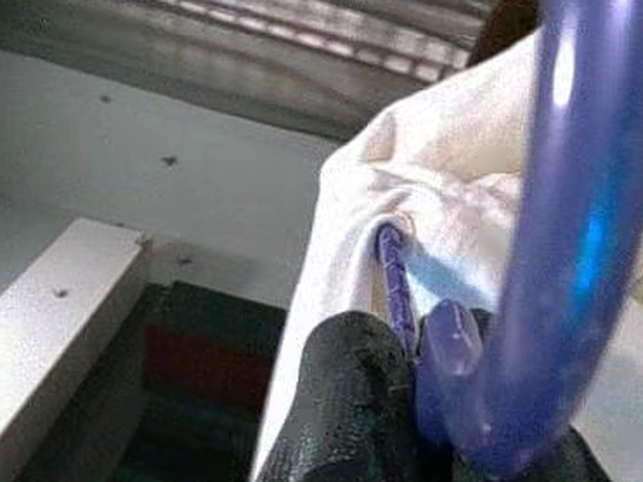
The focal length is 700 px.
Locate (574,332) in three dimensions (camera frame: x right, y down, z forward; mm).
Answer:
(22, 8, 59)

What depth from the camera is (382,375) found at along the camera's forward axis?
7.5 centimetres

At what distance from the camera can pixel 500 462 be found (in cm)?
6.2

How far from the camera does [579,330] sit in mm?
59

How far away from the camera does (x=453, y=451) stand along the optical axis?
0.067 meters

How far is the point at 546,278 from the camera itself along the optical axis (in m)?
0.059

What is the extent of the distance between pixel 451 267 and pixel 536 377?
0.199ft

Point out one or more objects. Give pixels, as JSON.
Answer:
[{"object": "hanger", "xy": [576, 162]}]

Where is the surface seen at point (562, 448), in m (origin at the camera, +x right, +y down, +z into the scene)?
(0.023, 0.020, 0.065)

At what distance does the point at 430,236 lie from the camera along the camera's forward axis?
126 millimetres

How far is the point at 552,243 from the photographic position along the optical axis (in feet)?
0.192

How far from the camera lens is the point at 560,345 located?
2.36 inches

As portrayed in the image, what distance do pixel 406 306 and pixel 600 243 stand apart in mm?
50
